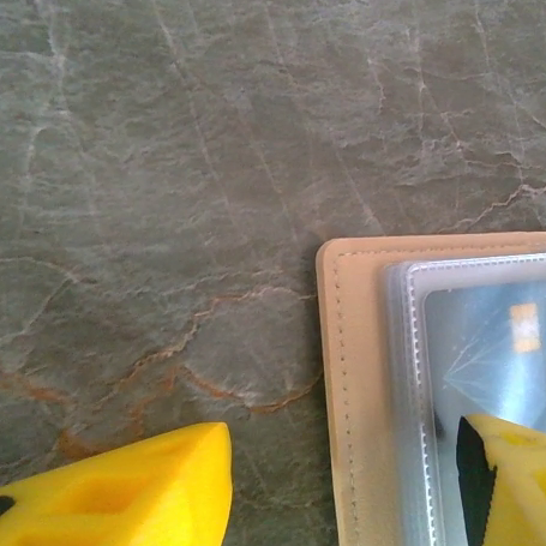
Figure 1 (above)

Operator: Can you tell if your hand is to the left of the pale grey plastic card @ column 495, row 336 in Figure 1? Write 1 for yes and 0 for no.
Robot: 1
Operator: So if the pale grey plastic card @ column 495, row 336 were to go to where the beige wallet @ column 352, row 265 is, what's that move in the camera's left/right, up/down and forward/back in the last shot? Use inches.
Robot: 1.4 left, 0.7 up, 0.4 back
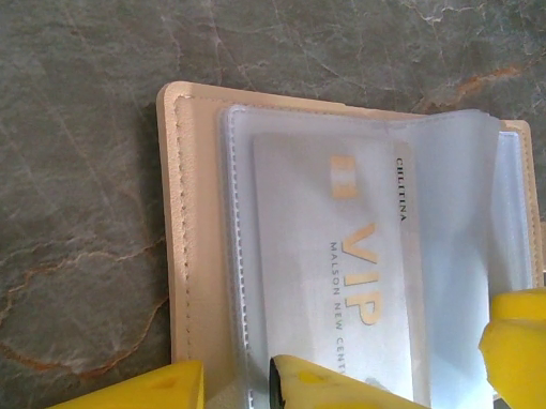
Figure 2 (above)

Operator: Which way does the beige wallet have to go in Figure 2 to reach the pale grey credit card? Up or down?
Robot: down
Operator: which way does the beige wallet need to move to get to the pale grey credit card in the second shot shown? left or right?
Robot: right
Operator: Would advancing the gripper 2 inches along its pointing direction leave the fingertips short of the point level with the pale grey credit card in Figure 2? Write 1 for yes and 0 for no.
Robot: 0
